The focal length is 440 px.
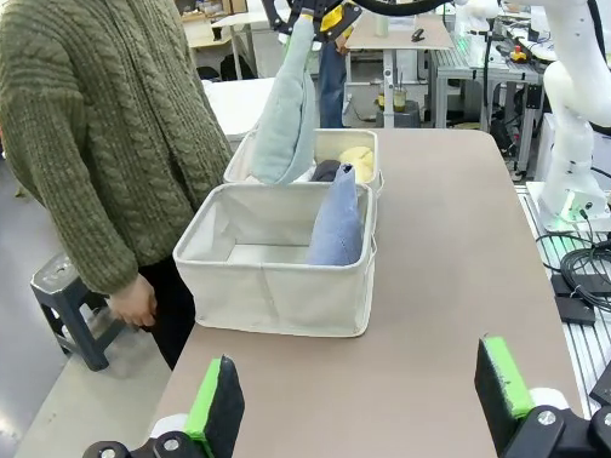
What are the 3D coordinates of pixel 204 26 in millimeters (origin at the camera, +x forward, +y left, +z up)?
(4174, 1057, 2114)

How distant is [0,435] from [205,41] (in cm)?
369.4

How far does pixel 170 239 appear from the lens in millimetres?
766

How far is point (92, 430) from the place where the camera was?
57.17 inches

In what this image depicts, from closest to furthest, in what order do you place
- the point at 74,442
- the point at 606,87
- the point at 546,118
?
the point at 606,87
the point at 74,442
the point at 546,118

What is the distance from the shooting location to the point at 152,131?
690 mm

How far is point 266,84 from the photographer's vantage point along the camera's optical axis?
5.679 ft

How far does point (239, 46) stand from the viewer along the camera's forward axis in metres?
4.091

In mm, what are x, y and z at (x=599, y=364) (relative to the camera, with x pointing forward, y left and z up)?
(685, -564, -259)

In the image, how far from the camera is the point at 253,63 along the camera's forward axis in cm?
427.5

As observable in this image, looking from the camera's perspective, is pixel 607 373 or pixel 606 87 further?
pixel 606 87

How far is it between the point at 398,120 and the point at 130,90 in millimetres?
2508

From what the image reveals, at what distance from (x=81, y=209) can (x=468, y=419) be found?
0.621 meters

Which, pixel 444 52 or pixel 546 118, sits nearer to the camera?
pixel 546 118

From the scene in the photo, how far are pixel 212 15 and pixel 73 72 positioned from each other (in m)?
4.212

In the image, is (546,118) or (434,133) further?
(546,118)

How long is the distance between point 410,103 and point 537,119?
909mm

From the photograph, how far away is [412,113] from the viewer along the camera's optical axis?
2899mm

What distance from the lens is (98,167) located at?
0.654 metres

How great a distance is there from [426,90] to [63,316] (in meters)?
2.966

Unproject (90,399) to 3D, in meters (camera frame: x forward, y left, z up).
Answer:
(1.576, 0.891, -0.700)

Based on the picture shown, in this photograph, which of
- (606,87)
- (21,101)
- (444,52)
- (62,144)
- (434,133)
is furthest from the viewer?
(444,52)

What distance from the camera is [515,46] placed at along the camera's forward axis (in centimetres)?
238.4
